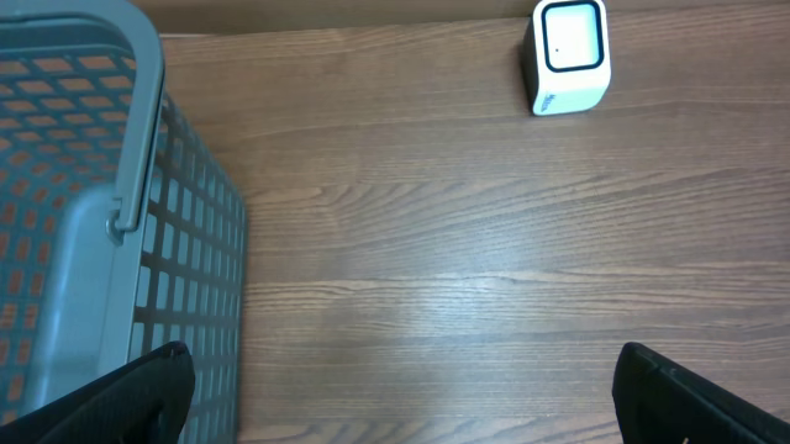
(1) Along the gripper's pointing direction, how far is the fingertip plane from the grey basket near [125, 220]?
Solution: 133mm
(2) left/right distance from the fingertips to the grey basket
Solution: 155mm left
